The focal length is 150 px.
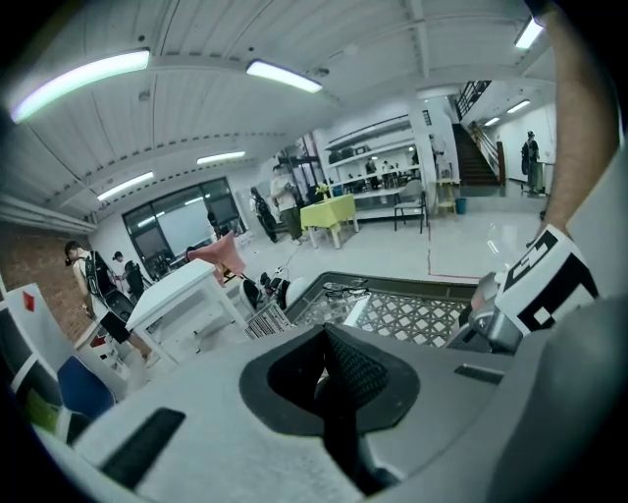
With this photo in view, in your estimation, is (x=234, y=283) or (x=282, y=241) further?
(x=282, y=241)

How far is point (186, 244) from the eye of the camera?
11.640ft

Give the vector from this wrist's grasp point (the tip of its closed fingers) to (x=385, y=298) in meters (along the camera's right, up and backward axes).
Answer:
(0.184, -0.082, -0.295)

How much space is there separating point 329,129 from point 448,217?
7.630m

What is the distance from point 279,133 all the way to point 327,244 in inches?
128.00

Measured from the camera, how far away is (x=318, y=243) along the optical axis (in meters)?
2.892

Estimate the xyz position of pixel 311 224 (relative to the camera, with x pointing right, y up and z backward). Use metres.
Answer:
(-0.133, 0.449, -2.381)

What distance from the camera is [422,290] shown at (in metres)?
0.369

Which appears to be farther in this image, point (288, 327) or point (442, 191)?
point (442, 191)

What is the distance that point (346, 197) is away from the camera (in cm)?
244.1

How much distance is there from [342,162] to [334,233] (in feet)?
5.397

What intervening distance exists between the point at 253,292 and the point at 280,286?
47.0cm

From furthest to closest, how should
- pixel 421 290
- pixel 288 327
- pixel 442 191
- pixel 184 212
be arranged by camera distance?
pixel 184 212 > pixel 442 191 > pixel 421 290 > pixel 288 327

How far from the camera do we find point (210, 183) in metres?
3.773

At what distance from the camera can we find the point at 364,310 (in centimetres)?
38.5

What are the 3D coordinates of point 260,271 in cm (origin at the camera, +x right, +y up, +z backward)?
(-100.5, -33.3, -240.5)

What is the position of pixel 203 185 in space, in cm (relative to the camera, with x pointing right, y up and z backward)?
(-355.7, 205.2, -363.8)

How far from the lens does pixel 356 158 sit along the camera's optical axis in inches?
101.60

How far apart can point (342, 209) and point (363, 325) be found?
7.161 ft

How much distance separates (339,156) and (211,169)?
3857 mm

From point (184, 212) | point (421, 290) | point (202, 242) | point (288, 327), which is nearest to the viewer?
point (288, 327)

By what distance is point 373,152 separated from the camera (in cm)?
236.0

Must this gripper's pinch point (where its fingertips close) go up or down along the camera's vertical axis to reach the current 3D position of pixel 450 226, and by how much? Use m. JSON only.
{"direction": "up", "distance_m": 0.472}

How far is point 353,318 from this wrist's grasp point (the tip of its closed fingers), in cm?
30.2

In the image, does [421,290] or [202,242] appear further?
[202,242]

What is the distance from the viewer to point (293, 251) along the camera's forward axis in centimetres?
285.2

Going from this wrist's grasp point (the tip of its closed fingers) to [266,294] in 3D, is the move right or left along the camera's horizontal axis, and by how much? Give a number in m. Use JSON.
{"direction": "left", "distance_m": 0.448}
